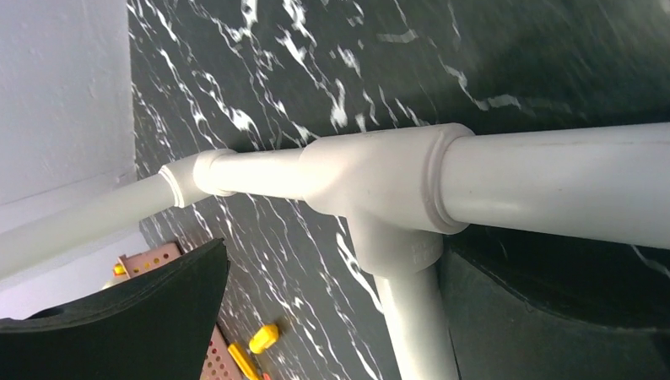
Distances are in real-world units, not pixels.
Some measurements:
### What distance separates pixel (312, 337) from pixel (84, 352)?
A string stretched from pixel (312, 337) to pixel (84, 352) would measure 26.2 cm.

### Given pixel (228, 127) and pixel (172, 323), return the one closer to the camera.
The nearer to the camera, of pixel (228, 127) and pixel (172, 323), is pixel (172, 323).

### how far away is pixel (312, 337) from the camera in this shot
The distance from the camera to pixel (312, 337) comes out to 30.4 cm.

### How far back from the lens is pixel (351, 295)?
Measured from the camera, pixel (351, 295) is 22.6 cm away.

